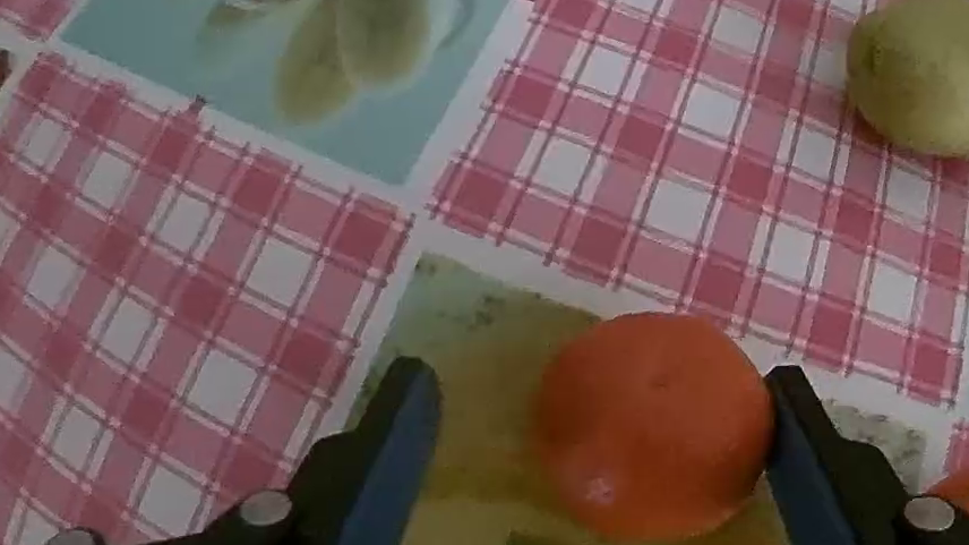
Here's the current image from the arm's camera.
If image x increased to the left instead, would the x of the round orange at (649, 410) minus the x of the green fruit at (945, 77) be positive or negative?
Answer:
positive
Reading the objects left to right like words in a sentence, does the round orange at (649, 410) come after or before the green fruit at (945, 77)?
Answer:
before
